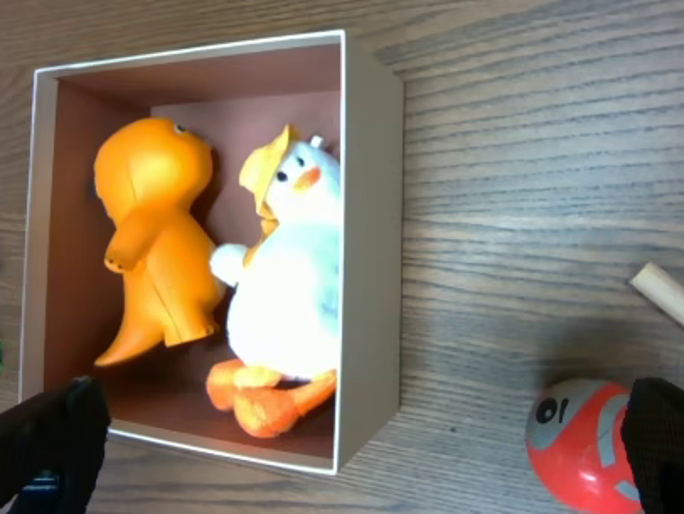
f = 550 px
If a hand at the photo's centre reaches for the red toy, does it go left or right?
right
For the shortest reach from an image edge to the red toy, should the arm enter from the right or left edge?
right
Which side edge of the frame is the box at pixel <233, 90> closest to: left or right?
left
